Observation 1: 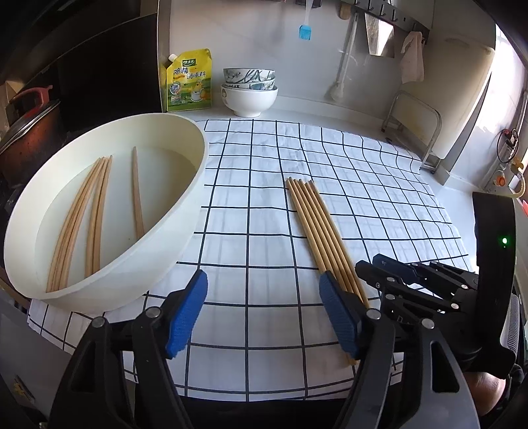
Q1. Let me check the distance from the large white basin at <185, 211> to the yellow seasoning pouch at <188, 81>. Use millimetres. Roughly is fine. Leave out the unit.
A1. 473

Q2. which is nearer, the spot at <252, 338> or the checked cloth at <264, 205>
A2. spot at <252, 338>

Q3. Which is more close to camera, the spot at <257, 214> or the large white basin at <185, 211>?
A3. large white basin at <185, 211>

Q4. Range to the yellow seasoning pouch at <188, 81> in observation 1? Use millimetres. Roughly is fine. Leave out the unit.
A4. 413

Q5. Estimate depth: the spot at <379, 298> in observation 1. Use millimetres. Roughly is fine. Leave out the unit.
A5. 180

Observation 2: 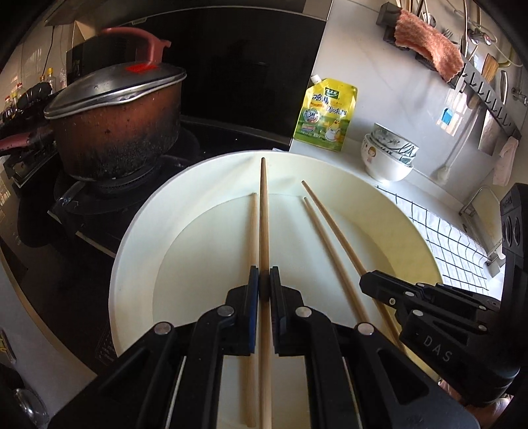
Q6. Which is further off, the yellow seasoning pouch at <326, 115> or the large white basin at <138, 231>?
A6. yellow seasoning pouch

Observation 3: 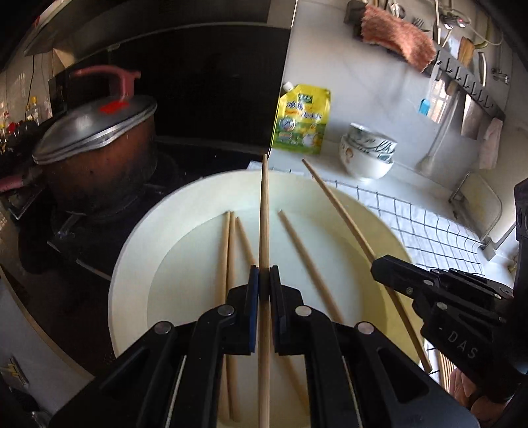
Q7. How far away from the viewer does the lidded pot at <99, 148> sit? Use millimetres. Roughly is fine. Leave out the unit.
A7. 141

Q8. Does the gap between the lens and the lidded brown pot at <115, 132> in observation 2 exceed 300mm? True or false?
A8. False

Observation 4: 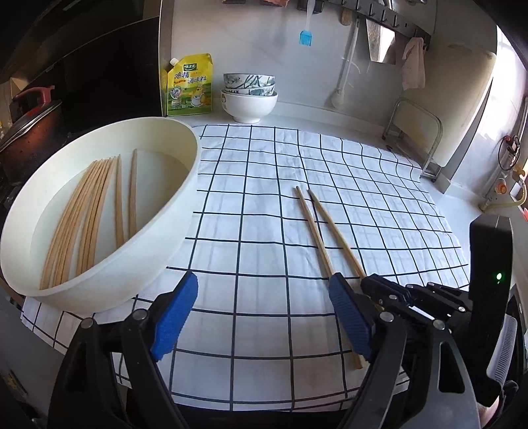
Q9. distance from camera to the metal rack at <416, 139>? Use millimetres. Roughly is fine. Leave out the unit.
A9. 399

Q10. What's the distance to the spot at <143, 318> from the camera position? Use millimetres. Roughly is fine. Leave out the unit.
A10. 67

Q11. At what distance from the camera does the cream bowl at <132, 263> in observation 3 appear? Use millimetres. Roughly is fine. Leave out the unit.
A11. 147

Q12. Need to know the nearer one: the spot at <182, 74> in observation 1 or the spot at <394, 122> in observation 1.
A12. spot at <182, 74> in observation 1

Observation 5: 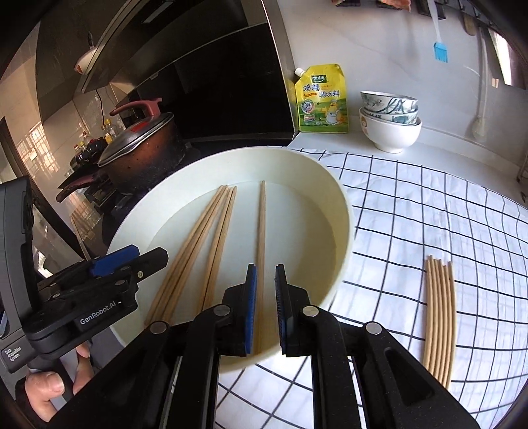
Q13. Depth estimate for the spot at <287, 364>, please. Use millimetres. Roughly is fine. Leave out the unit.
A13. 157

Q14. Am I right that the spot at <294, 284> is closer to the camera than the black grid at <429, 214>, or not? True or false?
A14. True

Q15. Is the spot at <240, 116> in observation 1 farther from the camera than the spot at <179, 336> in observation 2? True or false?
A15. True

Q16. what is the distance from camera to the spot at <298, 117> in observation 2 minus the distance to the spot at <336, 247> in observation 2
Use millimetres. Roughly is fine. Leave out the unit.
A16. 172

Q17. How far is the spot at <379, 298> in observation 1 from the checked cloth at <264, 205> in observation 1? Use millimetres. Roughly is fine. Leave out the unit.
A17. 174

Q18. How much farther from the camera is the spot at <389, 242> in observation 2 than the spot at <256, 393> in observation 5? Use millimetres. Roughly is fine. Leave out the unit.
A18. 78

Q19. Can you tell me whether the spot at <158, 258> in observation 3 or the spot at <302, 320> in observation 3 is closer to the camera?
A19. spot at <302, 320> in observation 3

